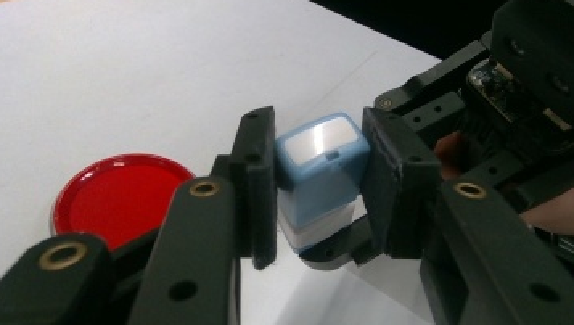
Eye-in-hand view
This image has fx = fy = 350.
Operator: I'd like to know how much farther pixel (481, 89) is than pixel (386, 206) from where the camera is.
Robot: 2.0 inches
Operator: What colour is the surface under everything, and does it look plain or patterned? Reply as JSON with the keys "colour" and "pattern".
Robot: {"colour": "white", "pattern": "plain"}
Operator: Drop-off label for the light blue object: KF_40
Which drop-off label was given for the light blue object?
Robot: KF_40
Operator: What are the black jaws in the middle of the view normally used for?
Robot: They are used for gripping and holding objects.
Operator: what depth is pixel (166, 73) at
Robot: 12.2 inches
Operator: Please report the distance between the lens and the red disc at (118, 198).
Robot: 7.7 inches
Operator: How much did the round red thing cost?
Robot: Can't tell from the photo.
